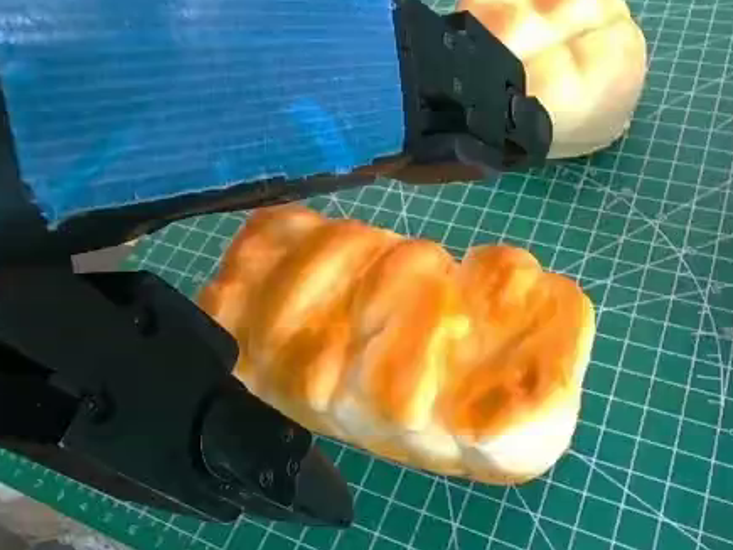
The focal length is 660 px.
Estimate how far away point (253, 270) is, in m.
0.181
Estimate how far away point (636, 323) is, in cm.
20.0
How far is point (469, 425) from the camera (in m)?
0.153
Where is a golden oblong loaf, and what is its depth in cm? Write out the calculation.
Position in the image: (408, 348)
Opposite edges: (371, 452), (410, 238)
Apparent size = sqrt((410 - 371)**2 + (452 - 238)**2) = 218 px
Real size ~ 5.7 cm
Depth = focal length * real size / apparent size = 660 * 5.7 / 218 = 17.3 cm
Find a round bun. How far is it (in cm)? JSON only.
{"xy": [568, 46], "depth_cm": 22.0}
